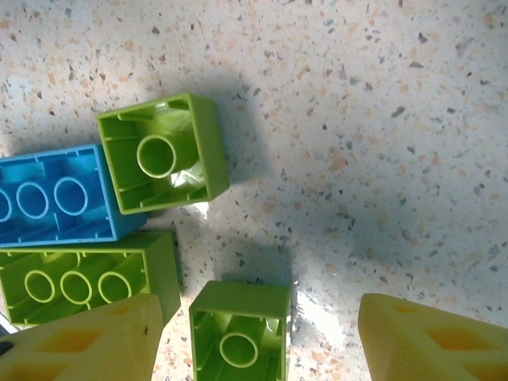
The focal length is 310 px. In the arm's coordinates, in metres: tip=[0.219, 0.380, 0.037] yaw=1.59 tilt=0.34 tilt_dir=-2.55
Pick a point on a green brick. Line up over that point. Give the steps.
Green brick: at (178, 160)
Spot straight below the gripper: (272, 273)
Gap right in the picture ≈ -0.025 m
Gap up in the picture ≈ 0.044 m
Picture right, in the arm's axes = (cos(yaw), sin(yaw)) = (cos(1.59), sin(1.59)) = (-0.019, 1.000)
Picture up, in the arm's axes = (-sin(yaw), cos(yaw)) = (-1.000, -0.019)
Move = gap right × picture right + gap up × picture up = -0.025 × (-0.019, 1.000) + 0.044 × (-1.000, -0.019) = (-0.044, -0.026) m
New position = tip + move = (0.219, 0.380) + (-0.044, -0.026) = (0.175, 0.354) m
Length of the move = √((-0.044)² + (-0.026)²) = 0.051 m
Lined up before the move (within 0.02 m)? 0.051 ≥ 0.02, so no
